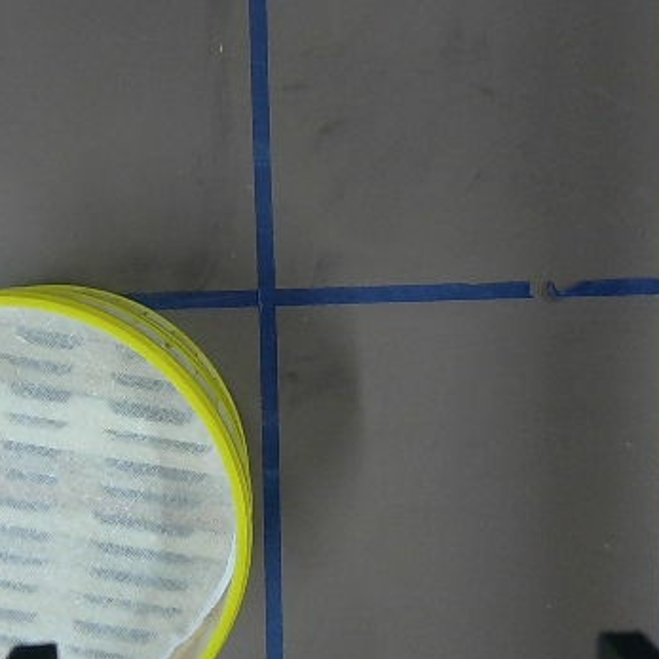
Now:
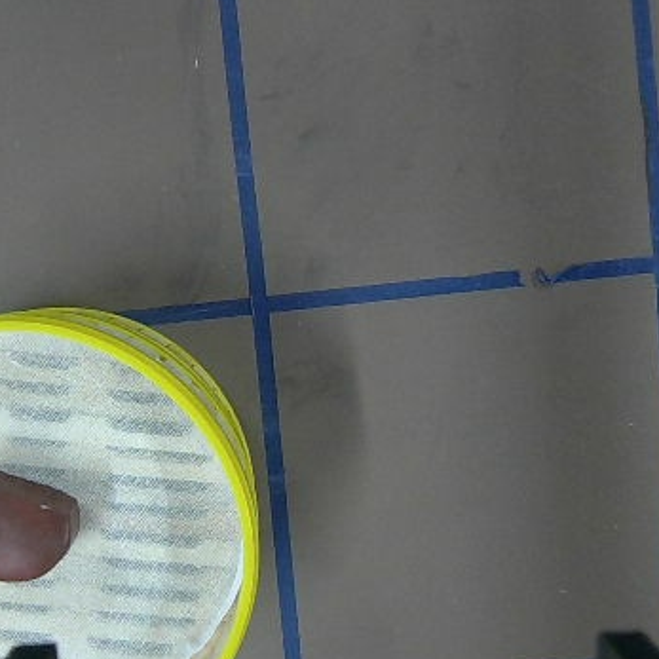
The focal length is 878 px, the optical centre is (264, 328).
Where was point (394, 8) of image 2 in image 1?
[425, 8]
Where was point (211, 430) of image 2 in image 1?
[212, 420]
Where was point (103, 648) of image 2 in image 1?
[88, 632]
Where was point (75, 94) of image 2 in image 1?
[96, 70]
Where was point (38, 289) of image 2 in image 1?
[46, 266]
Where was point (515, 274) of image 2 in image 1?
[526, 285]
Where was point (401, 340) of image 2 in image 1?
[407, 344]
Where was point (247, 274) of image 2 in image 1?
[257, 265]
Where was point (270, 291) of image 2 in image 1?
[279, 284]
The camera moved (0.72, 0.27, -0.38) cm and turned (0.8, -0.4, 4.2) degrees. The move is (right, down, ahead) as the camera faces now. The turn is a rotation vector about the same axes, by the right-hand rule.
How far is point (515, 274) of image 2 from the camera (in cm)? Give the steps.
Same point in image 1: (526, 285)
Lens distortion: small
With the camera's turn undone = (526, 285) rotated by (-0.8, 0.4, -4.2) degrees = (529, 278)
Shift in x = 529 - 515 = 14 px
Pixels from centre = 529 - 264 = 265 px
Depth = (focal length × move right - pixels from centre × move ahead) / shift = (878 × 0.72 - 265 × (-0.38)) / 14 = (632.16 - (-100.7)) / 14 = 732.86 / 14 = 52.3 cm
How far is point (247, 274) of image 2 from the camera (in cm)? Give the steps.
Same point in image 1: (257, 265)
Lens distortion: small
With the camera's turn undone = (257, 265) rotated by (-0.8, 0.4, -4.2) degrees = (259, 278)
Shift in x = 259 - 247 = 12 px
Pixels from centre = 259 - 264 = -5 px
Depth = (focal length × move right - pixels from centre × move ahead) / shift = (878 × 0.72 - (-5) × (-0.38)) / 12 = (632.16 - 1.9) / 12 = 630.26 / 12 = 52.5 cm
